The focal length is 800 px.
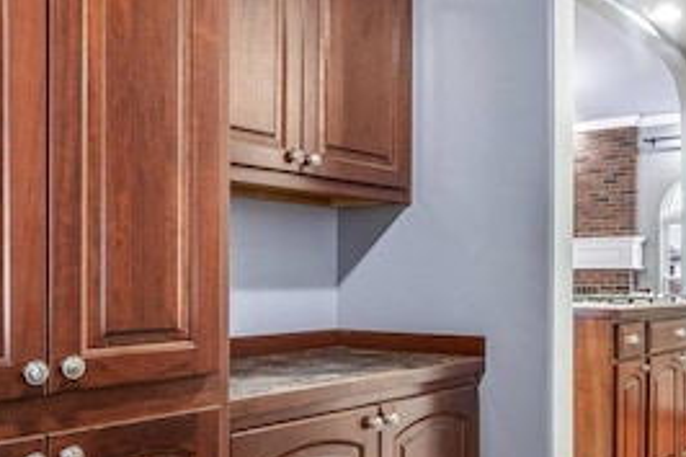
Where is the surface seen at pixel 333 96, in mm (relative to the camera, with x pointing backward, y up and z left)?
(-2322, 362, 11)

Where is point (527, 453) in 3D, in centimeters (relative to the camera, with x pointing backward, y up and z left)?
(-222, -65, -54)

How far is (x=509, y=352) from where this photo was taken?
2.27m

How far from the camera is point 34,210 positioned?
131cm

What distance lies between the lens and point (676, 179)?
7.02 metres

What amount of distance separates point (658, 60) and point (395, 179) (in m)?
3.74

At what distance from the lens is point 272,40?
2161 mm

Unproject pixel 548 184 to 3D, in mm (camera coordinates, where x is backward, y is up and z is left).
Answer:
(-2231, 123, -587)

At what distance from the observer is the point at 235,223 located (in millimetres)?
2494

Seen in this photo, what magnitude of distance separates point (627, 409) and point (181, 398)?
263cm

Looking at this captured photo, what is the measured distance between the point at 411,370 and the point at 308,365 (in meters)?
0.33

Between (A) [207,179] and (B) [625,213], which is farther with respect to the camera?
(B) [625,213]

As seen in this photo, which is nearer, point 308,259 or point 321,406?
point 321,406

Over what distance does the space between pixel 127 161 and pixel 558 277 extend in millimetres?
1274

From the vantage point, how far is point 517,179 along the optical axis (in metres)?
2.30

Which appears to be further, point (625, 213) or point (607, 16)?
point (625, 213)

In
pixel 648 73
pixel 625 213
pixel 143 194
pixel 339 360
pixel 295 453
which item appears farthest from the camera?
pixel 625 213

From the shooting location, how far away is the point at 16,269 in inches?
50.8

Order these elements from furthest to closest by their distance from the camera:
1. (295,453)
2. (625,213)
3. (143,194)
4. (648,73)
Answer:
(625,213)
(648,73)
(295,453)
(143,194)

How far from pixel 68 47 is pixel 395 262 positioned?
55.8 inches

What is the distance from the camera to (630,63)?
574 cm

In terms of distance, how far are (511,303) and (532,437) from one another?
1.29ft

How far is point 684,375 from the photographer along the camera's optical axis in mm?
4054
